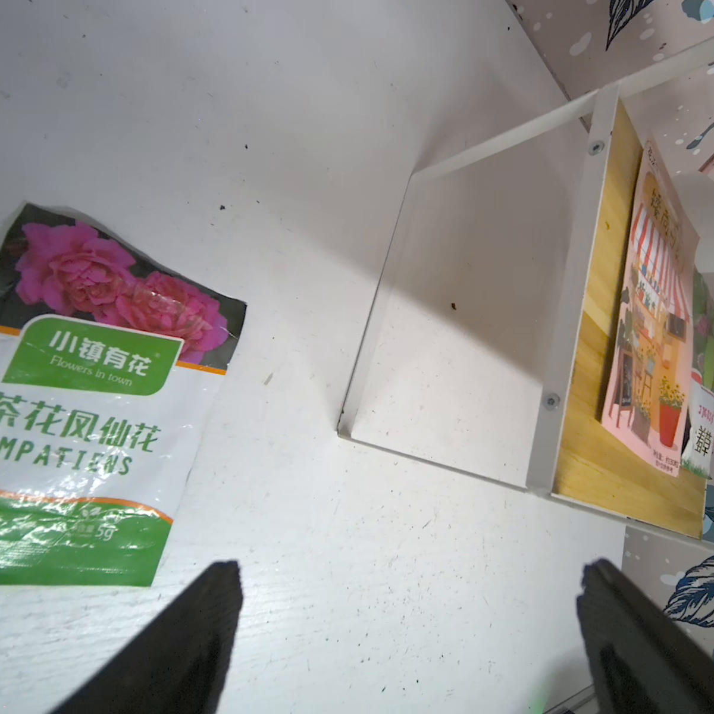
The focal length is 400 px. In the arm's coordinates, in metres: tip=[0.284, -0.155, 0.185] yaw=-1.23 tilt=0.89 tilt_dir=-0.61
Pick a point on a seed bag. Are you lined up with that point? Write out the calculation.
Seed bag: pixel (98, 343)
Where the gripper would land if lowered vertically: (187, 449)
Offset right in the image ≈ -0.038 m
Offset up in the image ≈ 0.054 m
Image right, in the arm's axes = (cos(yaw), sin(yaw)) = (cos(-1.23), sin(-1.23)) = (0.334, -0.942)
Image up, in the arm's axes = (-sin(yaw), cos(yaw)) = (0.942, 0.334)
Move = offset right × image right + offset up × image up = -0.038 × (0.334, -0.942) + 0.054 × (0.942, 0.334) = (0.038, 0.054) m
New position = tip + move = (0.284, -0.155) + (0.038, 0.054) = (0.322, -0.101) m
Distance to move = √(0.038² + 0.054²) = 0.066 m
Lined up (within 0.02 m)? 0.066 ≥ 0.02, so no
